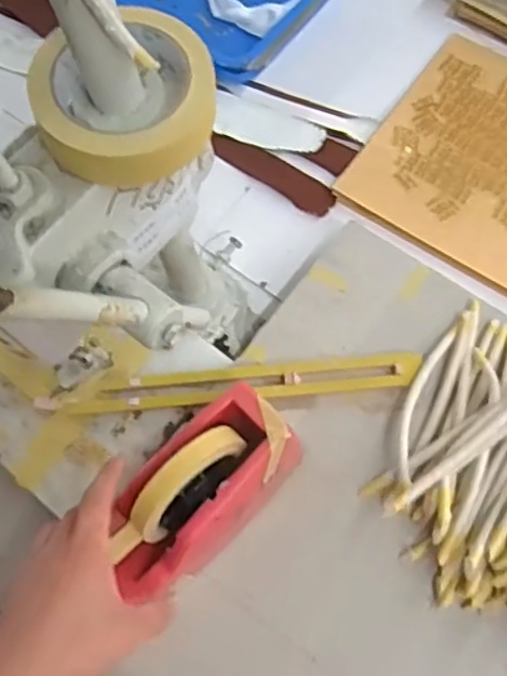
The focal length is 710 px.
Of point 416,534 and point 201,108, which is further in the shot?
point 416,534

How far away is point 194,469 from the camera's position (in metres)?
0.506

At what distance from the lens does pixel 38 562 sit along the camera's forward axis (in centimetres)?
46.1

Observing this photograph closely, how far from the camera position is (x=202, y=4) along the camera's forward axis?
32.72 inches

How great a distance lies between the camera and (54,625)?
1.426ft

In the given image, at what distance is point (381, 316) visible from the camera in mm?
655

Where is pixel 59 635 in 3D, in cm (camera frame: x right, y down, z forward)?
(-11.6, 17.8, 43.4)

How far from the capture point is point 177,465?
19.66 inches

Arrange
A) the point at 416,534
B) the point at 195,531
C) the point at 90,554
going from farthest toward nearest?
the point at 416,534
the point at 195,531
the point at 90,554

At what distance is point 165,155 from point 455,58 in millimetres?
529

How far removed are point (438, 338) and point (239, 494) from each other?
9.60 inches

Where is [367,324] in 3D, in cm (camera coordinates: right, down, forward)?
(10.6, -1.3, 65.1)

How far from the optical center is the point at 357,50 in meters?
0.811

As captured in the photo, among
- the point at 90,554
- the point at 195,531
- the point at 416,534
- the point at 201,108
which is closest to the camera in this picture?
the point at 201,108

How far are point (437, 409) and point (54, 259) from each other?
34.9 centimetres

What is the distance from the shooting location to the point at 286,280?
0.730 metres

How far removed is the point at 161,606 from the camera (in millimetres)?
485

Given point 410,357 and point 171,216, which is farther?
point 410,357

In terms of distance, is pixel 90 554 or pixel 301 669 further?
pixel 301 669

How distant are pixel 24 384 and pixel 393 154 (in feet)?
1.467

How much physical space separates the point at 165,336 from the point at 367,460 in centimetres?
24.6

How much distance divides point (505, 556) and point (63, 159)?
41.3 centimetres

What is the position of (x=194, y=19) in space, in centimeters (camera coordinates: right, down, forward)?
(-7.0, -37.7, 82.6)
